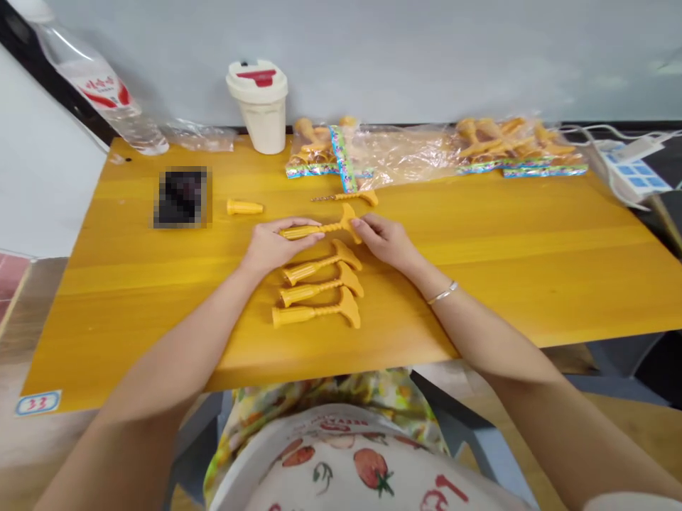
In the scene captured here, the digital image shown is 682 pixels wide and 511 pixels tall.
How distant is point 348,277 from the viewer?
336 mm

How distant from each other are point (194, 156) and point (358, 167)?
0.324 meters

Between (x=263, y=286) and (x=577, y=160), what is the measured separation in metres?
0.686

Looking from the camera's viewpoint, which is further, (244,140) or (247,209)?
(244,140)

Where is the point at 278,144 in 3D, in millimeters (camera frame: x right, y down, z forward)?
(-121, -279, 412)

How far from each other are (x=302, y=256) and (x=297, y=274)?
0.060 meters

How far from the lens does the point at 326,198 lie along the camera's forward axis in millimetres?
401

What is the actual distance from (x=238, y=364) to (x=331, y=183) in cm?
42.1

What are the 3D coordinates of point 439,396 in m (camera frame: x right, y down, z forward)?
(0.209, 0.407, 0.520)

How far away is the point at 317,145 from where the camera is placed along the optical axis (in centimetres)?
40.0

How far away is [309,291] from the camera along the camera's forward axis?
30.6 cm

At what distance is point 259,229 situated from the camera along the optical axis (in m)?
0.275

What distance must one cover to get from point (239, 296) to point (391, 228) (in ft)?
0.741

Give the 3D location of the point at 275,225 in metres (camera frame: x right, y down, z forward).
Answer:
(-0.087, -0.052, 0.284)

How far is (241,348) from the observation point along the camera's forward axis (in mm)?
288

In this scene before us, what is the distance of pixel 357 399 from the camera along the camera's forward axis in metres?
0.422

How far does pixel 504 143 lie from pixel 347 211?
388mm

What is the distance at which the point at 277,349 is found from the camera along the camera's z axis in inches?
11.67

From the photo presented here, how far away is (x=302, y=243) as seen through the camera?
294 millimetres
